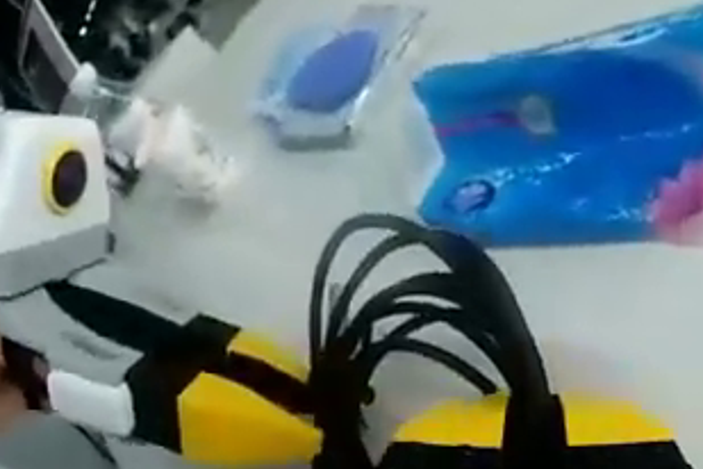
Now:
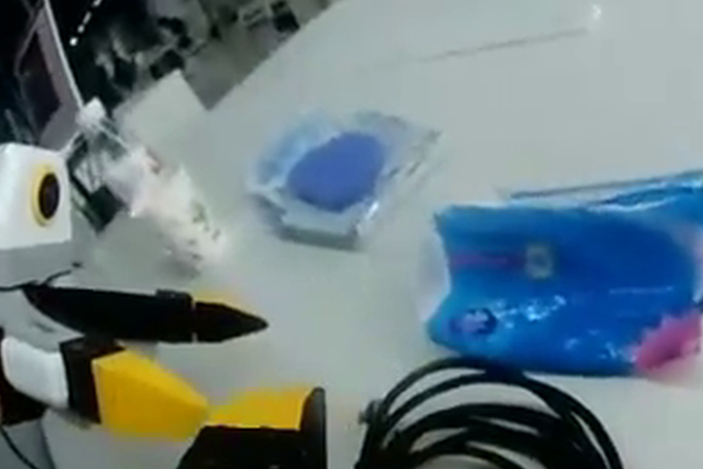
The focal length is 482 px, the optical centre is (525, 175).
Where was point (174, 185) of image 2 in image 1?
[173, 122]
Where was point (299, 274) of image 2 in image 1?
[302, 182]
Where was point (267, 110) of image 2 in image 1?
[270, 35]
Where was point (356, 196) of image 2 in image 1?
[352, 91]
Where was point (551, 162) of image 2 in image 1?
[549, 18]
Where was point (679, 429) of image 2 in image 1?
out of view
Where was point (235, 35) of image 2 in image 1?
out of view
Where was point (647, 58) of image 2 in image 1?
out of view
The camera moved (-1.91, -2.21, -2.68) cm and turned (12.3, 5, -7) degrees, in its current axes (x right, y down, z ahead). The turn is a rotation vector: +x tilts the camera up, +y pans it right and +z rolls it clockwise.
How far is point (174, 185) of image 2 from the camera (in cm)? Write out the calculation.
Same point in image 1: (173, 122)
Lens distortion: too large to triangulate
Estimated depth: about 31.7 cm
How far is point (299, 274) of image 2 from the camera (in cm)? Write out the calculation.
Same point in image 1: (302, 182)
Lens distortion: too large to triangulate
Estimated depth: about 30.2 cm
